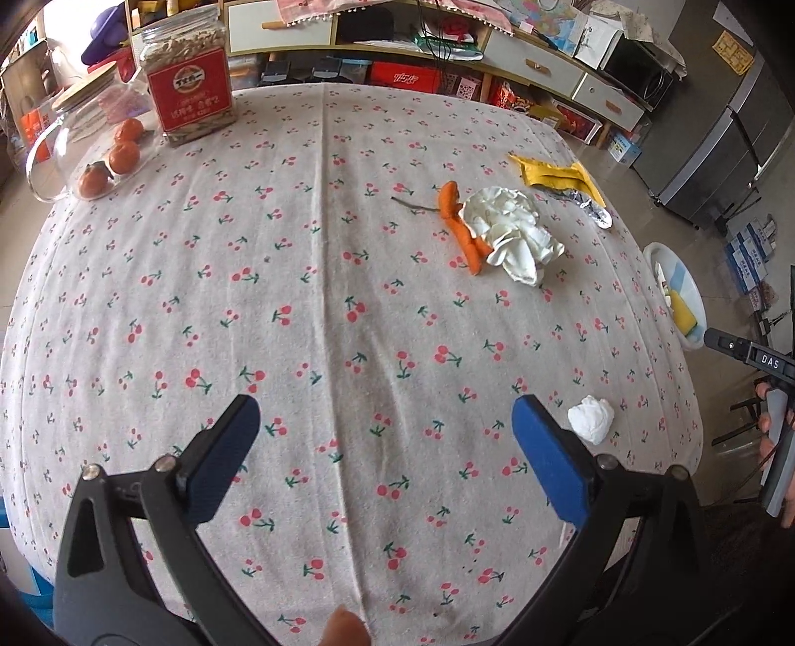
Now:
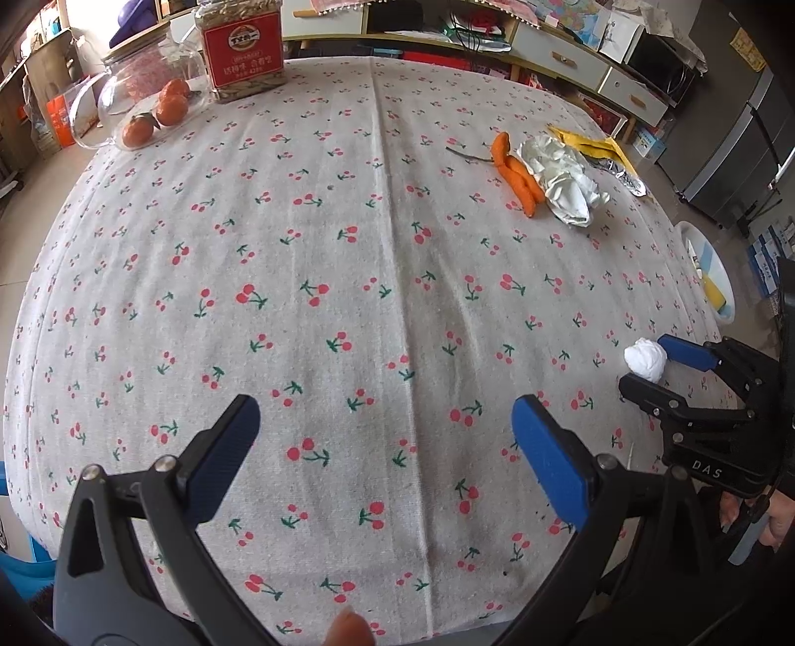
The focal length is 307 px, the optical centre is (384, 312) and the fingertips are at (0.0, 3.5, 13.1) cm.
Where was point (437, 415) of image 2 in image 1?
[364, 491]
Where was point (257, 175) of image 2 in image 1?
[199, 244]
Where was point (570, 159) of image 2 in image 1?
[522, 210]
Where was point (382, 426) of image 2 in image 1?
[316, 500]
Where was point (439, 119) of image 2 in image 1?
[388, 159]
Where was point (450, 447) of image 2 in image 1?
[378, 517]
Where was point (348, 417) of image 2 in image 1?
[287, 492]
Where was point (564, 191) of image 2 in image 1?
[512, 250]
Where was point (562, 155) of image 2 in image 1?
[513, 207]
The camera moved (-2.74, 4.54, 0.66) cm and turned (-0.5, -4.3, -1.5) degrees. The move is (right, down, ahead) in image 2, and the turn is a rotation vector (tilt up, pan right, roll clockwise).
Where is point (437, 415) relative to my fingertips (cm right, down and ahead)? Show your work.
Same point in image 1: (364, 491)
Lens distortion: too large to triangulate
Depth by eye ≈ 13.9 cm
Right of the camera ≈ 2.5 cm
Down from the camera ≈ 4.9 cm
Offset = (right, down, depth) - fingertips = (2.5, 4.9, 13.9) - (0.0, 3.5, 13.1) = (2.5, 1.4, 0.8) cm
Between the fingers? maybe
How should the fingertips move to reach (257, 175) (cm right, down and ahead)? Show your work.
Same point in image 1: (199, 244)
Lens distortion: too large to triangulate
Depth by eye ≈ 19.6 cm
Right of the camera ≈ -9.4 cm
Down from the camera ≈ -10.1 cm
Offset = (right, down, depth) - fingertips = (-9.4, -10.1, 19.6) - (0.0, 3.5, 13.1) = (-9.4, -13.6, 6.5) cm
Between the fingers? no
